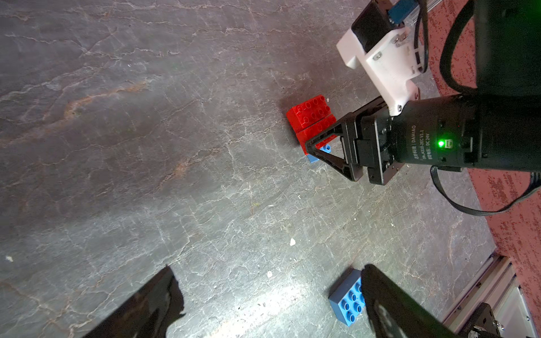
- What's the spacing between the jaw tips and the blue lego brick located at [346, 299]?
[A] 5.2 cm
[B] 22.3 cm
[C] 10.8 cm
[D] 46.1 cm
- [B] 22.3 cm
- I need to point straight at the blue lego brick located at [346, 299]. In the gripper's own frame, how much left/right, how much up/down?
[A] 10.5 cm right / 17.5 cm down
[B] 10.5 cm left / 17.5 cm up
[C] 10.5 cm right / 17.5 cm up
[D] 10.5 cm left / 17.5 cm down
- [A] 10.5 cm right / 17.5 cm down
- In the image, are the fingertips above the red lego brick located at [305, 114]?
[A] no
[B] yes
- [A] no
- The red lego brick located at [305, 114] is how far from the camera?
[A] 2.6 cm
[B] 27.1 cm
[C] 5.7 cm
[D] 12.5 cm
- [B] 27.1 cm
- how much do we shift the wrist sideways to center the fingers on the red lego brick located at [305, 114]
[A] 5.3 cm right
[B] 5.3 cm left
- [A] 5.3 cm right
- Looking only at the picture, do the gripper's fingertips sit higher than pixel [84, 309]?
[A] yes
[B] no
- [A] yes
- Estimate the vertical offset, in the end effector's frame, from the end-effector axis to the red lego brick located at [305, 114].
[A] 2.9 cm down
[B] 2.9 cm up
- [B] 2.9 cm up
